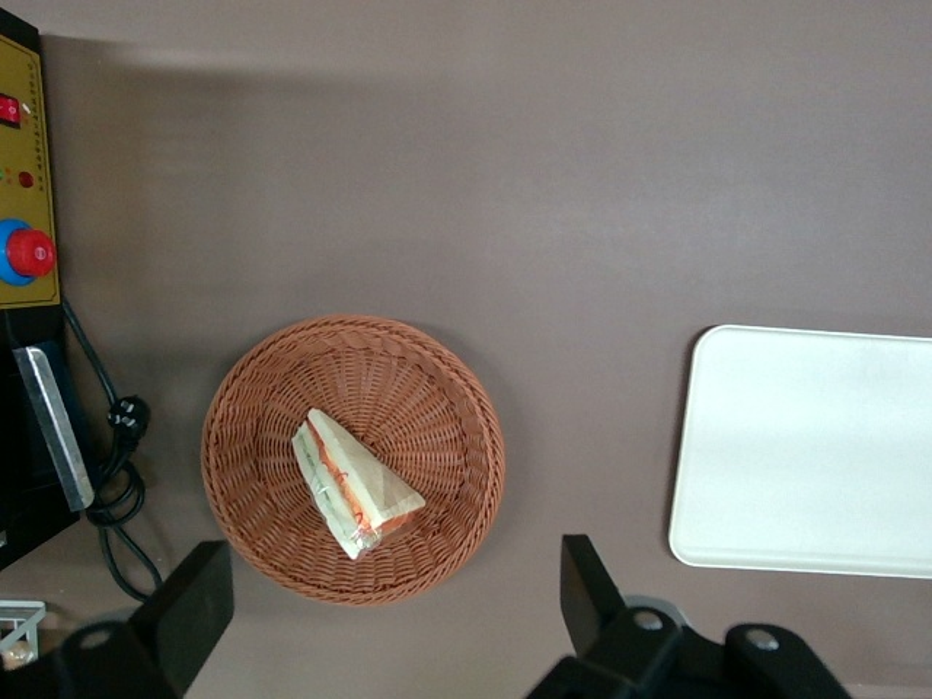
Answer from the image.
Width of the plastic-wrapped sandwich seen at [364, 501] please. I need it in centimeters.

Somewhere near 6.9 cm.

More than 20 cm wide: is that true of the round brown basket seen at [373, 372]?

yes

What's the z-distance of the plastic-wrapped sandwich seen at [364, 501] from the camera (centimeters)?

The plastic-wrapped sandwich seen at [364, 501] sits about 48.8 cm away.

